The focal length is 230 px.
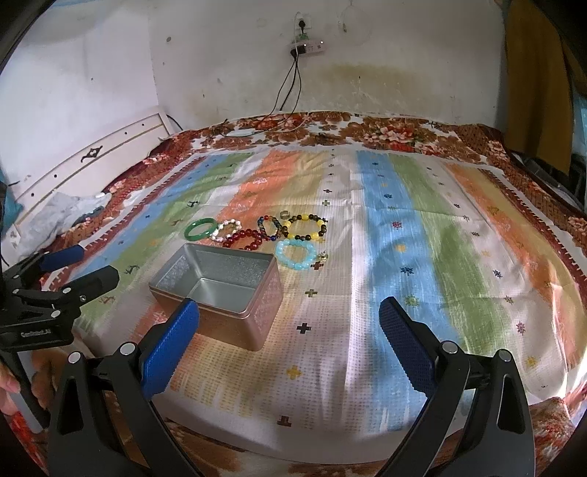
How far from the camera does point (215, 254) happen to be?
287 mm

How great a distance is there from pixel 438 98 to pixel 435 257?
102.4 cm

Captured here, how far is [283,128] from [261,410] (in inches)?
41.94

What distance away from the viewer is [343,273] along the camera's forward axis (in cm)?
30.8

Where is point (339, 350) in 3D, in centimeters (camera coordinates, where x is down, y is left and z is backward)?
(11.5, -4.9, -21.3)

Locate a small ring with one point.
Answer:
(285, 215)

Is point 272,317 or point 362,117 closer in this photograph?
point 272,317

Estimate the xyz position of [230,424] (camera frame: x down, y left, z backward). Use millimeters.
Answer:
(178, 60, -158)

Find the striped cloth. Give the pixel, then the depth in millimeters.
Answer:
(385,257), 336 millimeters

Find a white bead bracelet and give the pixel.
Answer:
[228, 230]

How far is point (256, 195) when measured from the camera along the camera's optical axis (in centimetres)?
53.0

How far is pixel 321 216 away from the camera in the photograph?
0.431m

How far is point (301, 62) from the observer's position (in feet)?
2.806

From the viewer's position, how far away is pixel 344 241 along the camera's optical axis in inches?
14.57

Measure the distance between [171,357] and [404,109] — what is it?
1.251 metres

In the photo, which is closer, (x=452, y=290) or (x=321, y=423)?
(x=321, y=423)

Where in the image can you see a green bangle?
(201, 228)

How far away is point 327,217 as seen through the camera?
0.425m

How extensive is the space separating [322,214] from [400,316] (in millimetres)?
354

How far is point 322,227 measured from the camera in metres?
0.397

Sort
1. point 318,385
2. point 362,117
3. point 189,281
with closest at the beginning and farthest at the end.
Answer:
point 318,385, point 189,281, point 362,117
